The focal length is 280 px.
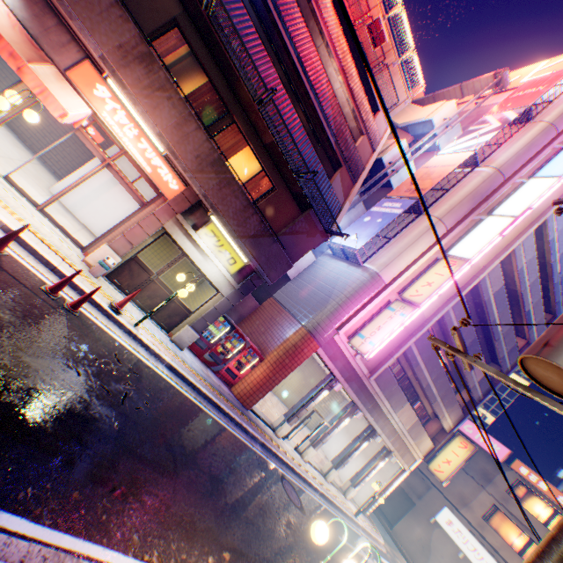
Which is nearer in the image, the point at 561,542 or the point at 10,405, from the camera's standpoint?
the point at 561,542

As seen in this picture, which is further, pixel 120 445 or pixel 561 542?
pixel 120 445

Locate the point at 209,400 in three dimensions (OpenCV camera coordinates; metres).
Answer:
(-2.60, 4.33, 10.22)

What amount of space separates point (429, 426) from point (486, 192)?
17117 mm

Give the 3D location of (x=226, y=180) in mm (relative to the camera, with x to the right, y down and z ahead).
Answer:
(-1764, -3231, 9031)

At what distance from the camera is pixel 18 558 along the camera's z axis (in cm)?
286

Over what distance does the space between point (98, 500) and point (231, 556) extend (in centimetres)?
323

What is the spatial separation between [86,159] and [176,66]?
23.4ft

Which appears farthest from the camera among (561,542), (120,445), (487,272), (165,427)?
(487,272)

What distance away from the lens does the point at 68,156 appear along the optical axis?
1300cm

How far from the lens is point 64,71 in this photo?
7664mm

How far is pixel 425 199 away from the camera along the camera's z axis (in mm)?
15312

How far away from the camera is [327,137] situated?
12109 millimetres

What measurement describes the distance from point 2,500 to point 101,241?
7.87m

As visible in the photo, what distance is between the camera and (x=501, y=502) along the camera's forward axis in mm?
23594

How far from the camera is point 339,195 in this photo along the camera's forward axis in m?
12.2

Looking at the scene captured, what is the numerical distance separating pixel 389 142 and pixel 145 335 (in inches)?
743

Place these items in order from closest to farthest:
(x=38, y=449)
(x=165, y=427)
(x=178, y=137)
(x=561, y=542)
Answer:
(x=561, y=542) < (x=38, y=449) < (x=165, y=427) < (x=178, y=137)

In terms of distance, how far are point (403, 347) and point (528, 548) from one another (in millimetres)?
21445

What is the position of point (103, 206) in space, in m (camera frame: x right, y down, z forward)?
(-7.35, -3.10, 11.61)

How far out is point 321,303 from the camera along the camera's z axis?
14.3 m

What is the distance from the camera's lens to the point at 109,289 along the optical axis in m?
9.13

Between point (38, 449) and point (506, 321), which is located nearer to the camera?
point (38, 449)
